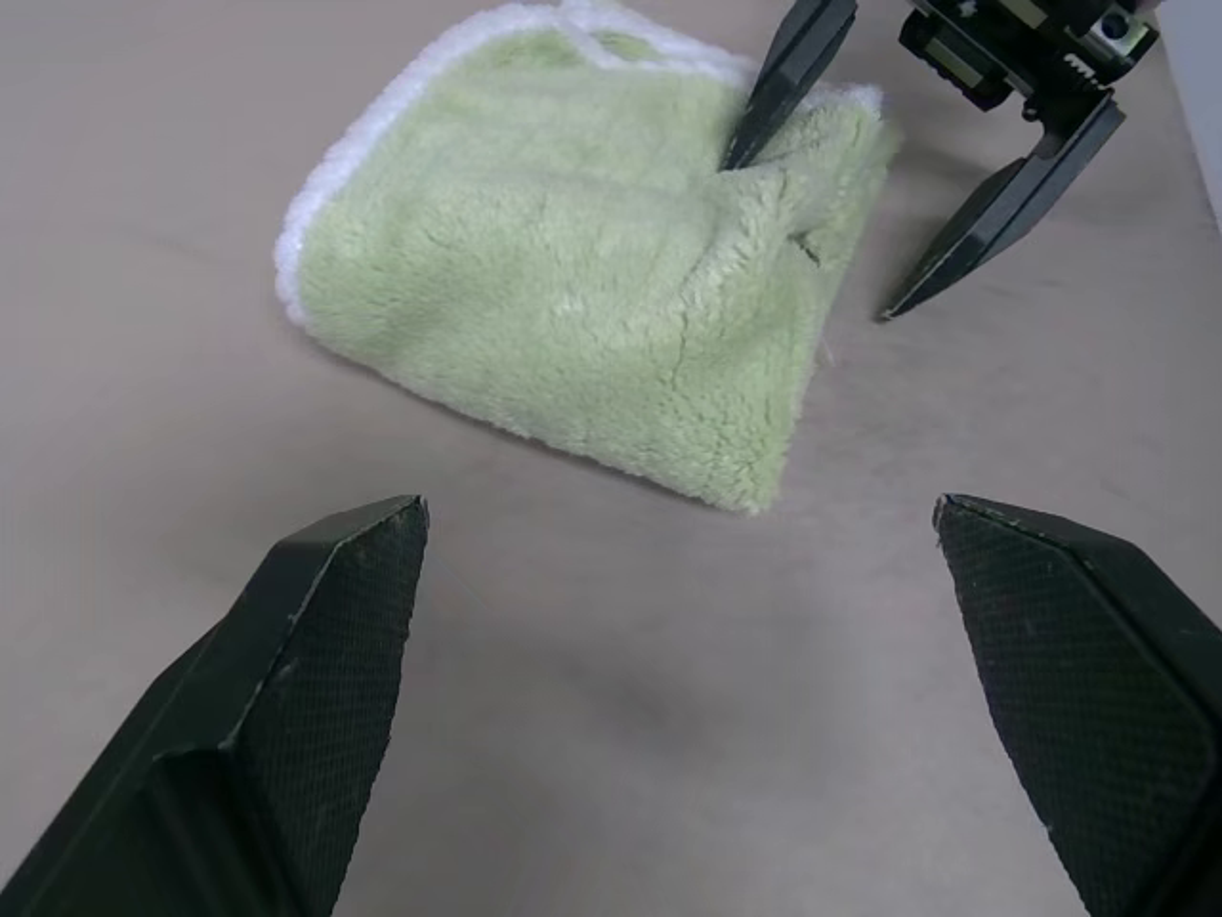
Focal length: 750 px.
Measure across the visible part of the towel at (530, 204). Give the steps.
Real size ~ 12.7 cm
Edge pixels: (340, 138), (829, 309)
Size in pixels = sqrt((829 - 340)**2 + (309 - 138)**2) = 518 px
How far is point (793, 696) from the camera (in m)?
0.14
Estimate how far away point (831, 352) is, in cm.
19.1
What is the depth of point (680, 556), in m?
0.16
